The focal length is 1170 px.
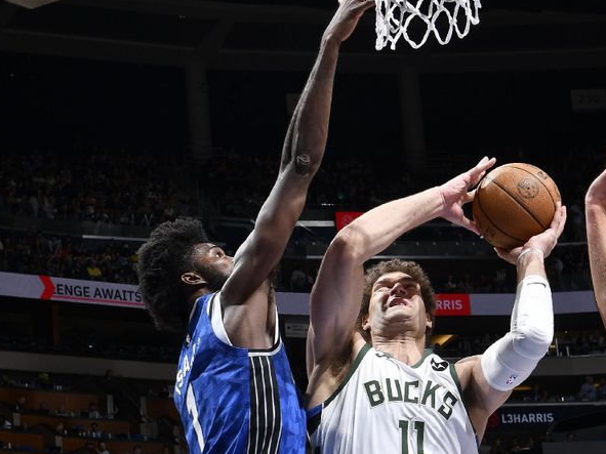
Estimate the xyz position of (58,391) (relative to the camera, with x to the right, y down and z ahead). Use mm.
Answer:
(-3952, 2673, 18991)

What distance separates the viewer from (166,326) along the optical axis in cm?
357

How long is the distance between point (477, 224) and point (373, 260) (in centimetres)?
1550

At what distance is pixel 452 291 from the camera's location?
21377mm

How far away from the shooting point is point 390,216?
372 centimetres

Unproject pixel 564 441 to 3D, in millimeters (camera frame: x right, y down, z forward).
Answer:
(4365, 3577, 19491)

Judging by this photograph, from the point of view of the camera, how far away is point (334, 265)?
11.7 ft

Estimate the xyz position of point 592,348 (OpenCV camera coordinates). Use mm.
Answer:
(5370, 2266, 21637)

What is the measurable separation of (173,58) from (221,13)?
72.9 inches

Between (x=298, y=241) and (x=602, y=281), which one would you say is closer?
(x=602, y=281)

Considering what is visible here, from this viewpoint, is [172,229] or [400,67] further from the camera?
[400,67]

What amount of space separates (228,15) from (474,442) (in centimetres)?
2066

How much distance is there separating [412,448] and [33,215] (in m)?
17.4

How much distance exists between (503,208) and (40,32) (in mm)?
20611

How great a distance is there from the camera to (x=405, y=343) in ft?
12.2

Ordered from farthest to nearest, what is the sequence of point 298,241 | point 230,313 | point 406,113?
1. point 406,113
2. point 298,241
3. point 230,313

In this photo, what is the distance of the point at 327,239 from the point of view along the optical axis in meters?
21.5

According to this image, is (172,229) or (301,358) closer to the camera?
(172,229)

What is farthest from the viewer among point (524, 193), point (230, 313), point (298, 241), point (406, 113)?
point (406, 113)

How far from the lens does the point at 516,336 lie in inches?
136

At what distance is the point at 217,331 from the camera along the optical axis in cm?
324

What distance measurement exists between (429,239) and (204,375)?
19.0 m

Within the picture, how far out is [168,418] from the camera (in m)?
19.9
